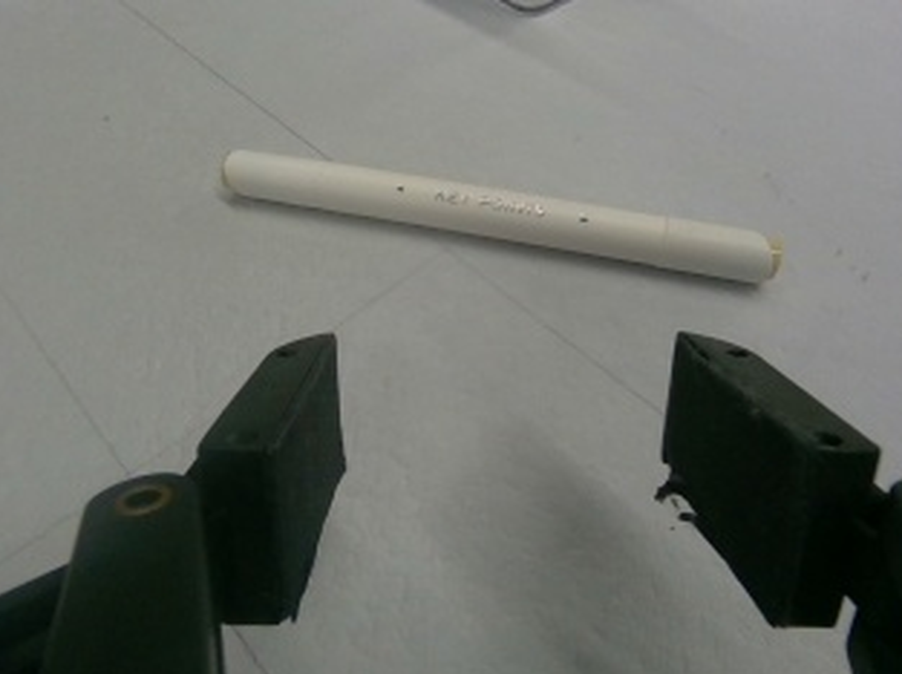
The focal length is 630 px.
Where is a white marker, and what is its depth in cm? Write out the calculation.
Pixel: (502, 214)
Opposite edges: (224, 167), (778, 262)
Size in the image = sqrt((778 - 224)^2 + (262 - 167)^2) = 562 px
True size ≈ 14.4 cm
Depth = focal length * true size / size in the image = 630 * 14.4 / 562 = 16.1 cm
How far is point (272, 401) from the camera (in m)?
0.077
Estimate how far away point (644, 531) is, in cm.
12.4
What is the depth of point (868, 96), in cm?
20.5
